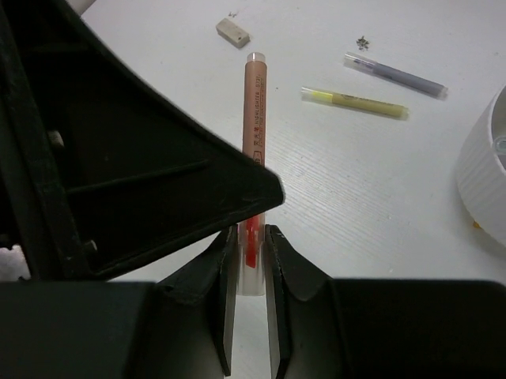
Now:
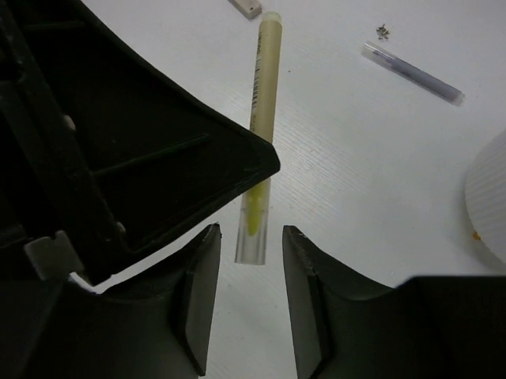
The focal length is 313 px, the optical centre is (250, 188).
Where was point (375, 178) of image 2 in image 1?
[366, 176]
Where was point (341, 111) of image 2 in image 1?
[328, 118]
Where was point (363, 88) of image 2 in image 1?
[347, 95]
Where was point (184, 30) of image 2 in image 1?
[181, 64]
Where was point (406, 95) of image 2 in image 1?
[390, 95]
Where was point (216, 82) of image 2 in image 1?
[210, 105]
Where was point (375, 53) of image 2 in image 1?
[355, 61]
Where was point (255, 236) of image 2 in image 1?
moved
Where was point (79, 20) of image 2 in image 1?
moved
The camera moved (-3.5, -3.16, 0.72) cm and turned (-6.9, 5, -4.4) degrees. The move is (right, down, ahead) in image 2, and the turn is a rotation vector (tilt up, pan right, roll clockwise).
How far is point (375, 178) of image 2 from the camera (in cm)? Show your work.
Same point in image 1: (366, 176)
Lens distortion: small
Without the rotation = (366, 176) rotated by (6.9, -5, 4.4) degrees = (339, 147)
Disparity in x = 339 - 375 = -36 px
Pixels from centre = 339 - 250 = 89 px
Depth = (focal length · move right - pixels from centre · move ahead) / disparity = (313 · (-3.5) - 89 · 0.72) / (-36) = (-1095.5 - 64.08) / (-36) = -1159.58 / (-36) = 32.2 cm
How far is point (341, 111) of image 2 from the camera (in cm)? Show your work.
Same point in image 1: (328, 118)
Lens distortion: small
Without the rotation = (328, 118) rotated by (6.9, -5, 4.4) degrees = (308, 84)
Disparity in x = 308 - 341 = -33 px
Pixels from centre = 308 - 250 = 58 px
Depth = (focal length · move right - pixels from centre · move ahead) / disparity = (313 · (-3.5) - 58 · 0.72) / (-33) = (-1095.5 - 41.76) / (-33) = -1137.26 / (-33) = 34.5 cm
